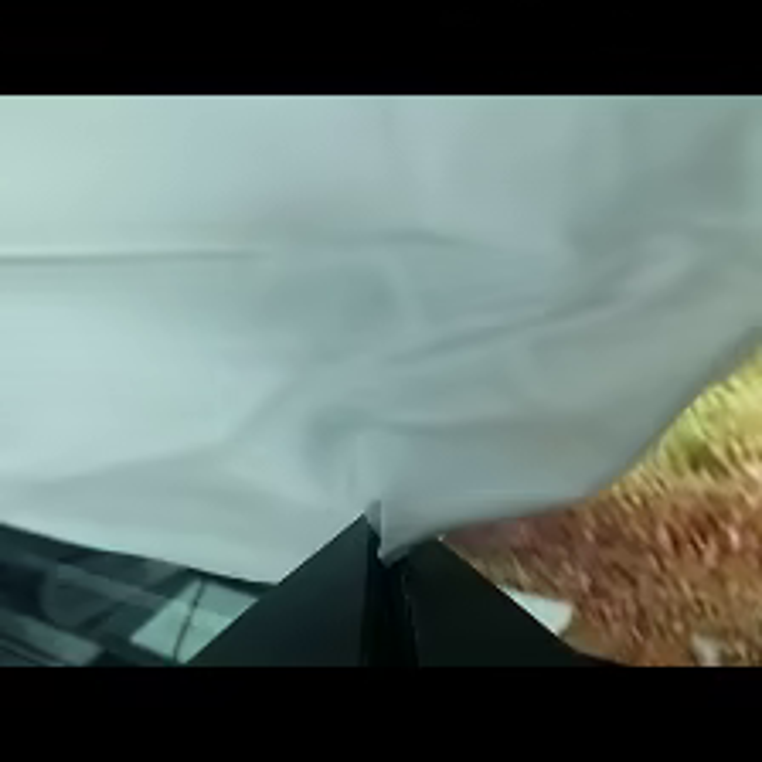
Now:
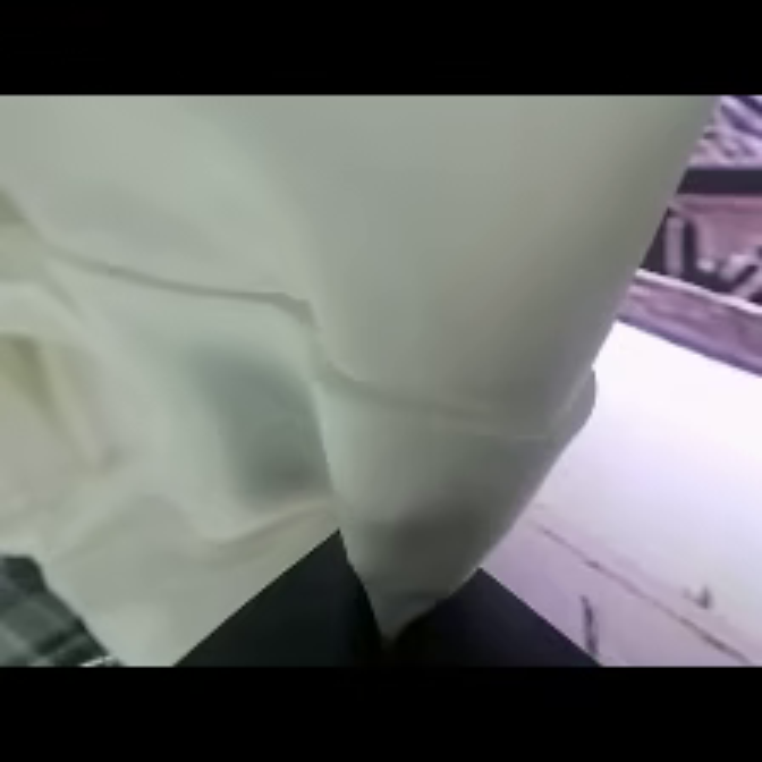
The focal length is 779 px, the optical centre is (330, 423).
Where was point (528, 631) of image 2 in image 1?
on the gripper
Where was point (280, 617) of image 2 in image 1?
on the gripper
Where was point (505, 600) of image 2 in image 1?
on the gripper
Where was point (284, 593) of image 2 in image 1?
on the gripper
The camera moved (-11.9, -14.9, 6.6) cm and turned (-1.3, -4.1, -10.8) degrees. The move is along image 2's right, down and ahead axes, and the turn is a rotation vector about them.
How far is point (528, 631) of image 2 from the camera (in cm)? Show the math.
In image 1: it moves with the camera, so can't triangulate
Depth ≈ 10.9 cm
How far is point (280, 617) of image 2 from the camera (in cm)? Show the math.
In image 1: it moves with the camera, so can't triangulate
Depth ≈ 11.3 cm
